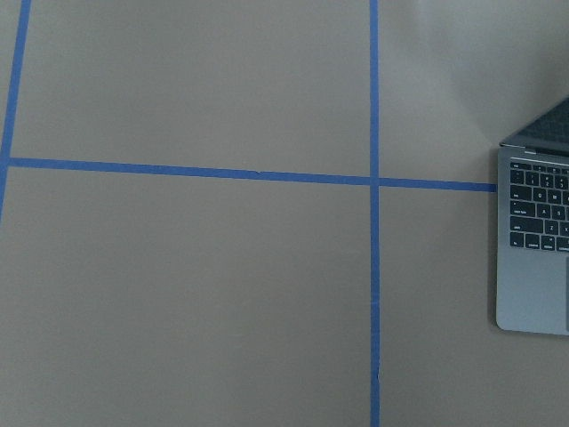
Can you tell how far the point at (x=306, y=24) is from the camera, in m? The depth is 0.496 metres.
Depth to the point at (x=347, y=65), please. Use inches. The camera is 19.4 inches from the point at (x=347, y=65).
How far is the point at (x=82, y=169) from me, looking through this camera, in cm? Its depth is about 44.5 centimetres.
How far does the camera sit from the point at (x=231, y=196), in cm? 45.8 centimetres.
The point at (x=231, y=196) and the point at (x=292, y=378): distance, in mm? About 206 millimetres apart.
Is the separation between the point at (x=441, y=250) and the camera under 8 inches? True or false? false
